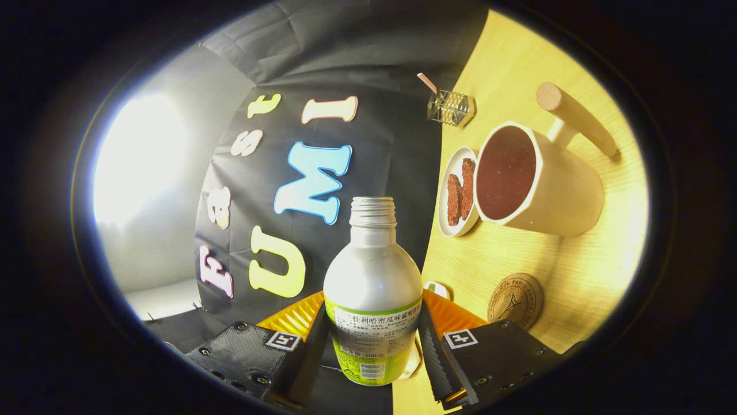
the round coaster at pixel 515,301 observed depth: 14 cm
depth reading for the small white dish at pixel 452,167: 39 cm
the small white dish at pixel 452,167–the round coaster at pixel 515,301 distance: 34 cm
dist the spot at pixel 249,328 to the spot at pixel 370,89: 98 cm
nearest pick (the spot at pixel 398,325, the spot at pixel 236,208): the spot at pixel 398,325
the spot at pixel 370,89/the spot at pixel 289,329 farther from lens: the spot at pixel 370,89
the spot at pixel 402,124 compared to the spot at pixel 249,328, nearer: the spot at pixel 249,328
